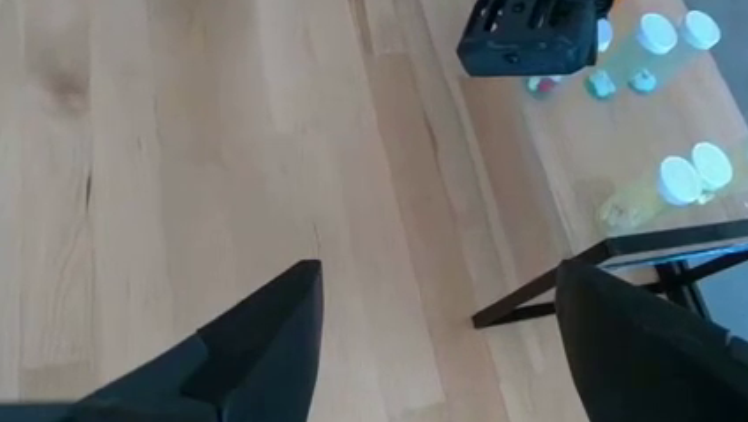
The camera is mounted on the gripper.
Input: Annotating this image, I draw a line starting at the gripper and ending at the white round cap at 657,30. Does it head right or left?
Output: Right.
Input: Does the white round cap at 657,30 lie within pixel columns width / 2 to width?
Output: Yes.
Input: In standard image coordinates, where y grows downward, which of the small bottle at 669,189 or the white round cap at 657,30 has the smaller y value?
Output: The white round cap.
